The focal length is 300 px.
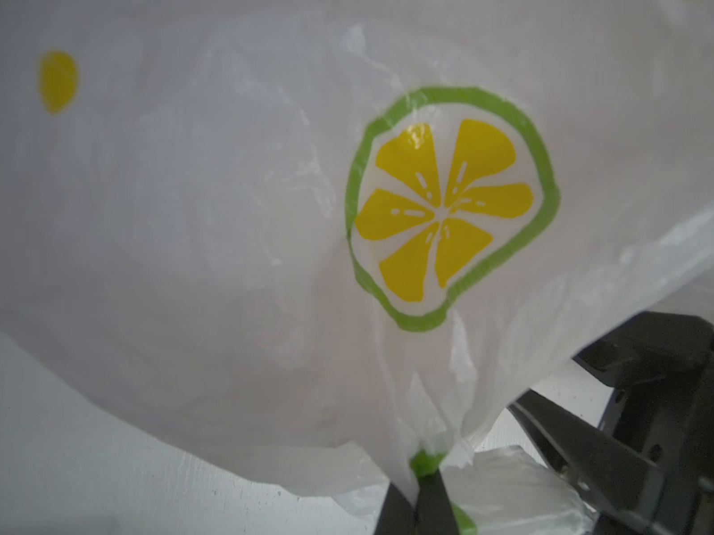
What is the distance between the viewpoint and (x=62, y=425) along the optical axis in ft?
0.68

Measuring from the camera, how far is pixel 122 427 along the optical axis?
21.4 cm

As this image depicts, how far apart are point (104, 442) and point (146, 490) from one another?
40 mm

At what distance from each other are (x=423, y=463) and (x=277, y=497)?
20.5cm

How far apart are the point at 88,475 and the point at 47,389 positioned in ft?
0.18

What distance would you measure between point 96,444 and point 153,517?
58mm

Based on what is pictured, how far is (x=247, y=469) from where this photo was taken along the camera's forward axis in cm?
19.5

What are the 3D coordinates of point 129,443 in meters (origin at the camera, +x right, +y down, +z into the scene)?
(-0.147, 0.109, 0.214)

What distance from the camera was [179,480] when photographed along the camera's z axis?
0.22 meters

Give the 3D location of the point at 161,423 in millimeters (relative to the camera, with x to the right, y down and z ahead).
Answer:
(-115, 88, 192)

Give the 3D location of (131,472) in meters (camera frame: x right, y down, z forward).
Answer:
(-0.146, 0.126, 0.212)

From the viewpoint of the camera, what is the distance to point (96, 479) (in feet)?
0.68

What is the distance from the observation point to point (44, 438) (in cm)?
20.6

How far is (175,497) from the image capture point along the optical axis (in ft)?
0.71

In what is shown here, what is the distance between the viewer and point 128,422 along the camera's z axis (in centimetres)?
21.1

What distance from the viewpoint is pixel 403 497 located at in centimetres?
6.7
